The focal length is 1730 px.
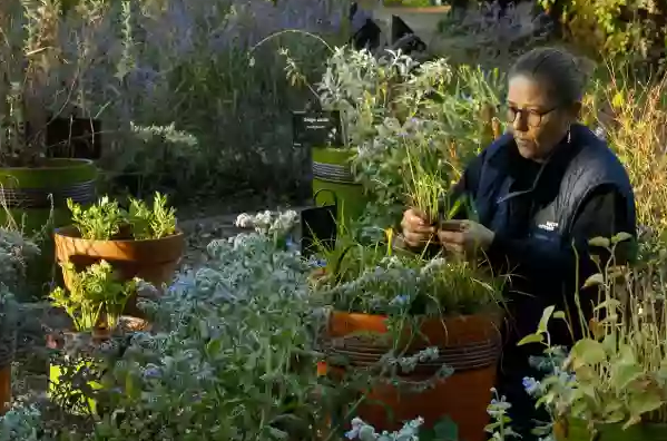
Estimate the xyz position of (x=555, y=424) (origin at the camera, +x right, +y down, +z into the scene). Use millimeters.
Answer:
(402, 371, 3156)

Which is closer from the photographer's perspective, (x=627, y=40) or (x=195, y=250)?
(x=195, y=250)

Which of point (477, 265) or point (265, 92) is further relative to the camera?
point (265, 92)

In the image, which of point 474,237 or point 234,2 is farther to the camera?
point 234,2

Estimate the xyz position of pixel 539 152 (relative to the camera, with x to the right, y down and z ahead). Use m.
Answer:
(0.51, -0.17, 4.35)

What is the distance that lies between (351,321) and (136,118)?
4.62 meters

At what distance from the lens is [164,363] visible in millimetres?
3245

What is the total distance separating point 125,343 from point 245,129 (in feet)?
17.7

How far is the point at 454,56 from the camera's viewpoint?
11.3 metres

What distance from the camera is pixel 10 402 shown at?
3.90 m

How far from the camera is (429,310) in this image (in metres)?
3.92

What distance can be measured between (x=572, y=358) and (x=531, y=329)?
1.08m

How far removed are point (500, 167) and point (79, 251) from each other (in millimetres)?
1633

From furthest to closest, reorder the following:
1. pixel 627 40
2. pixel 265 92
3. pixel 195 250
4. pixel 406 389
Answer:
pixel 627 40, pixel 265 92, pixel 195 250, pixel 406 389

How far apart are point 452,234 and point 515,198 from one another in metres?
0.28

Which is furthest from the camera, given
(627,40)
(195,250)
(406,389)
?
(627,40)

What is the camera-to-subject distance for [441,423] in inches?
150

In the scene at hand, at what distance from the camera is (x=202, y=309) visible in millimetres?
3560

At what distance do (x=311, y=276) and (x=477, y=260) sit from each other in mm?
414

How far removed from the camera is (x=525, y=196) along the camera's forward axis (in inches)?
173

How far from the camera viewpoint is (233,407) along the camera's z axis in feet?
11.4

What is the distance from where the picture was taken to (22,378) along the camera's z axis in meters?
4.85

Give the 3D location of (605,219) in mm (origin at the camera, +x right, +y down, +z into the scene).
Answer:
(655, -1, 4200)
